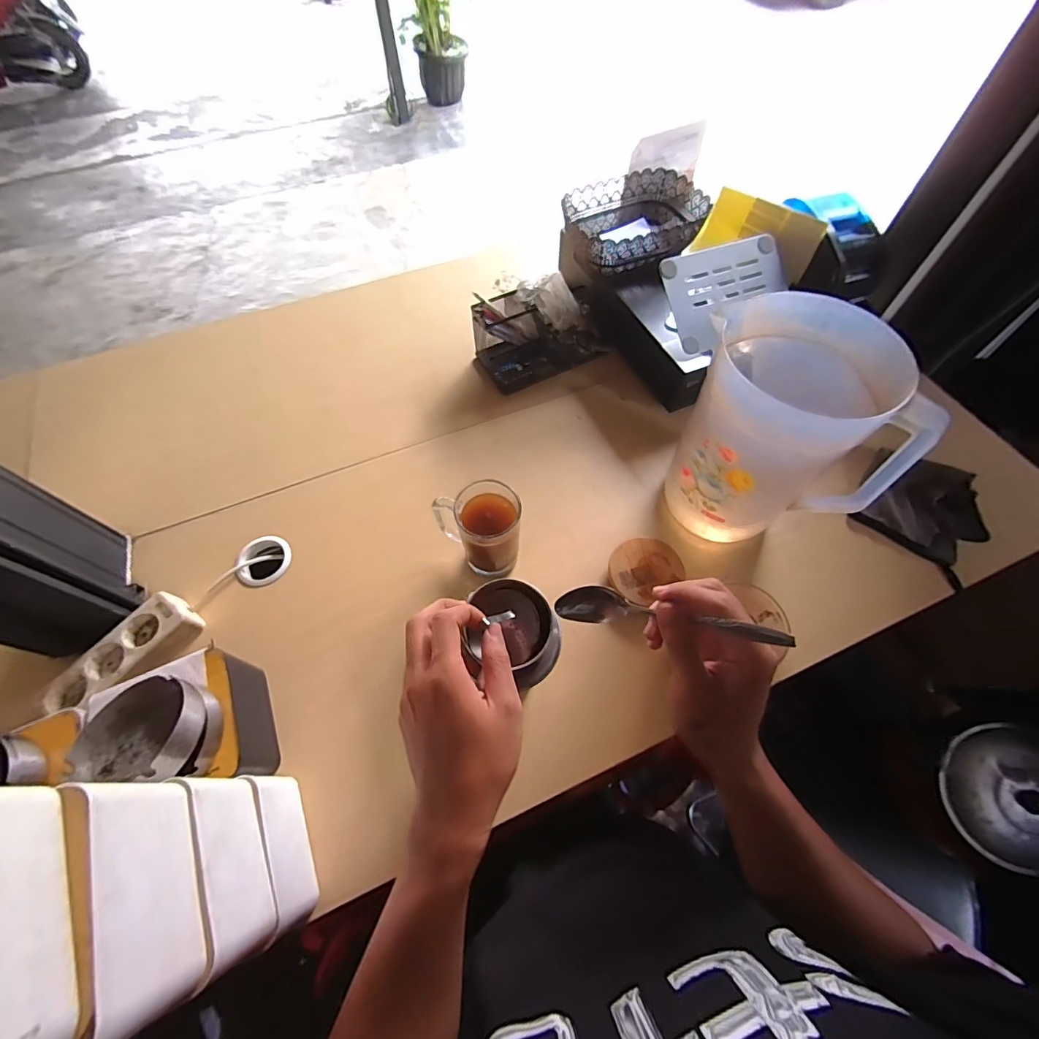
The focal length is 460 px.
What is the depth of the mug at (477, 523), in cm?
53.6
